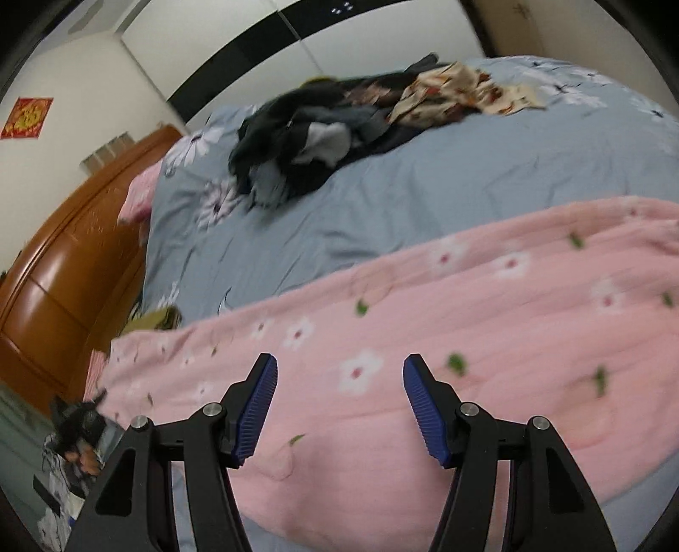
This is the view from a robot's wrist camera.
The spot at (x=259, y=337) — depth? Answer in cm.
26.8 cm
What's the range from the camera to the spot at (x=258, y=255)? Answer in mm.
418 mm
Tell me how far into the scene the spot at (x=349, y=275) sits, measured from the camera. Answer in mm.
243 mm
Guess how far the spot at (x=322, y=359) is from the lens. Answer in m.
0.211 m
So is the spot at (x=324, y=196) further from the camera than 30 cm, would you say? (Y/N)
Y
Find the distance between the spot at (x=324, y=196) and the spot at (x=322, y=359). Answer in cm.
29.7 cm
